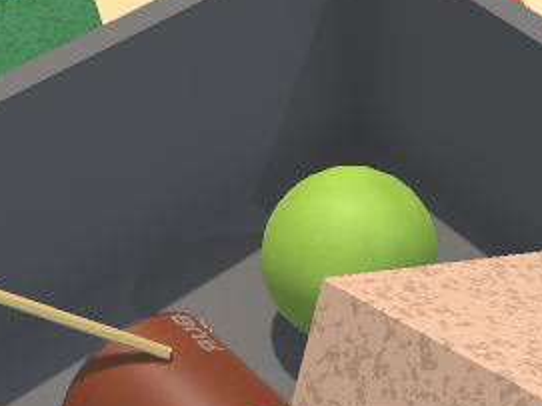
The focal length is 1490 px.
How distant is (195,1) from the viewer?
1.866 ft

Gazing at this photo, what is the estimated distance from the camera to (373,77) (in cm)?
64.5

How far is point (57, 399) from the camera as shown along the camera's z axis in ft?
1.914

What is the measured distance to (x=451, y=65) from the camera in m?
0.594

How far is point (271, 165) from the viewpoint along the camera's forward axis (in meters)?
0.652
